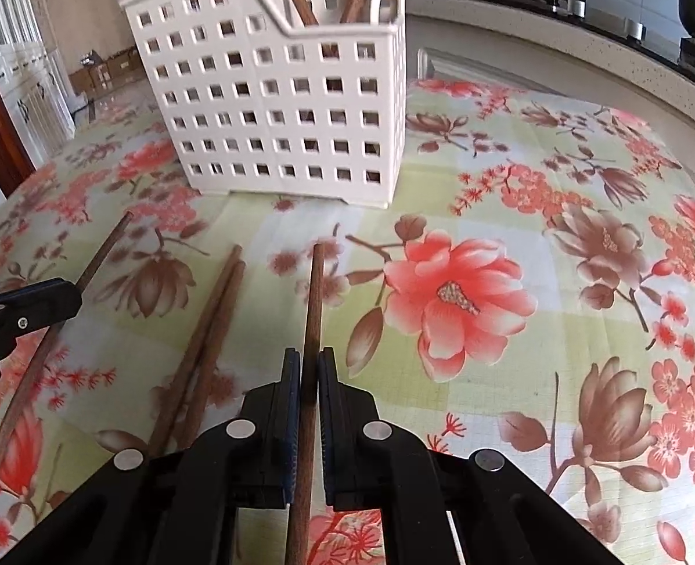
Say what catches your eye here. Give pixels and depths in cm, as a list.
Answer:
- caddy (283, 110): 17.2 cm
- floral cloth (567, 267): 17.6 cm

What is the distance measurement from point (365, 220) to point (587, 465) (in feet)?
0.565

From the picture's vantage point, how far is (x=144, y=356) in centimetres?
15.2

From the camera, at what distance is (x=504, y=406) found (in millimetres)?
131

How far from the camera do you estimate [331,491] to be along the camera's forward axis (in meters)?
0.067

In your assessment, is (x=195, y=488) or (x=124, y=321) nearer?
(x=195, y=488)

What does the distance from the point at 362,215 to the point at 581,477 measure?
180 mm

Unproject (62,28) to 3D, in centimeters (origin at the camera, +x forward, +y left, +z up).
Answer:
(285.4, 390.0, 363.5)

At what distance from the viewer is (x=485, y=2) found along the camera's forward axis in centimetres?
40.2

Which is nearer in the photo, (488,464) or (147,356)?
(488,464)

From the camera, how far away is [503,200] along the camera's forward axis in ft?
0.703

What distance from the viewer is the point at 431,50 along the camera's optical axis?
0.543 metres

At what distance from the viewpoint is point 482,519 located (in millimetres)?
56

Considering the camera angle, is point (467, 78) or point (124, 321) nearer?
point (124, 321)

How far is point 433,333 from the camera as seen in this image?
6.13 inches

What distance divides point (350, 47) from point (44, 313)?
187 millimetres

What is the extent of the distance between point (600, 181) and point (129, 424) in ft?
1.151

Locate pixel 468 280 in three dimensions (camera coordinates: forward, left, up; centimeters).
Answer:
(17.4, -6.1, 0.1)
